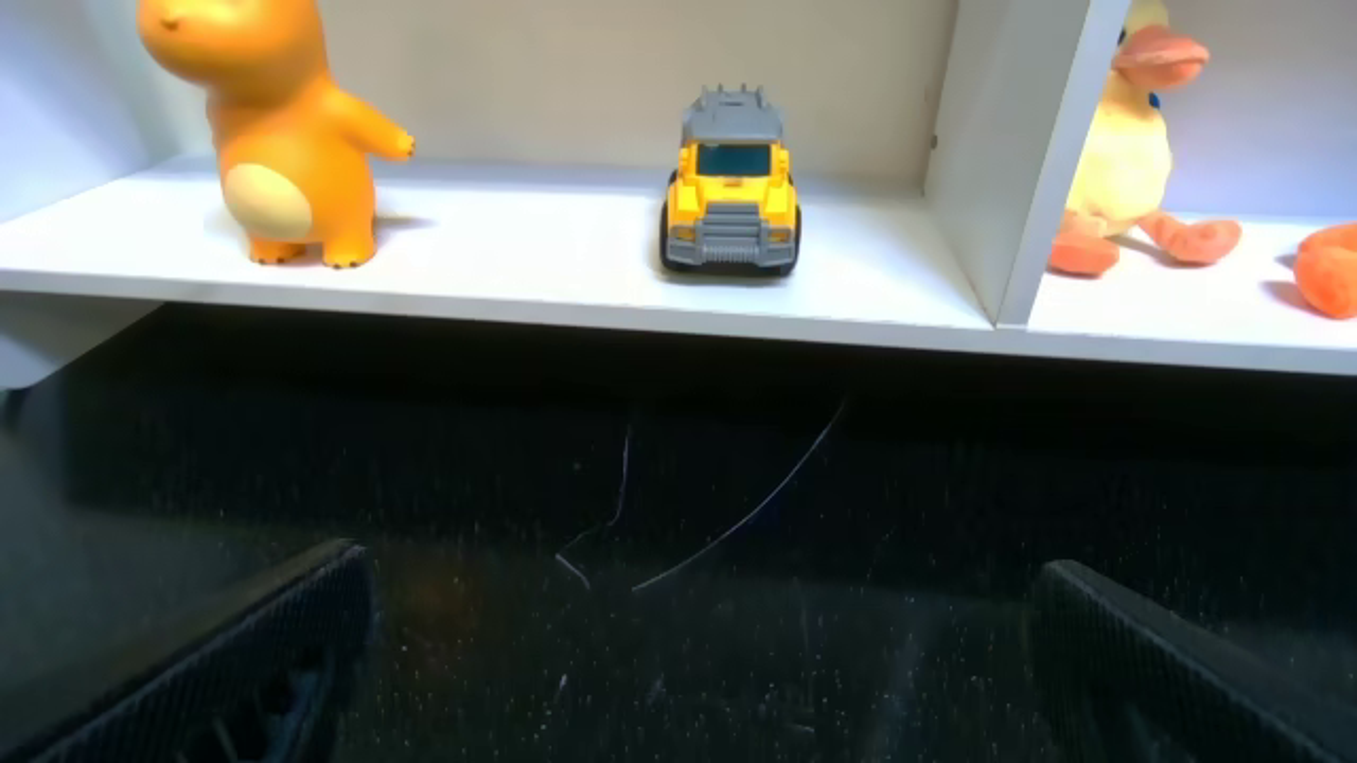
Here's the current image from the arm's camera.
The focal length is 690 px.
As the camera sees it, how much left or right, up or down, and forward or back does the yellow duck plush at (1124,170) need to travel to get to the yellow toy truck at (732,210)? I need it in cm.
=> Left by 18.8 cm, down by 2.8 cm and back by 3.1 cm
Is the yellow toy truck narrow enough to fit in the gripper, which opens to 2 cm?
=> No
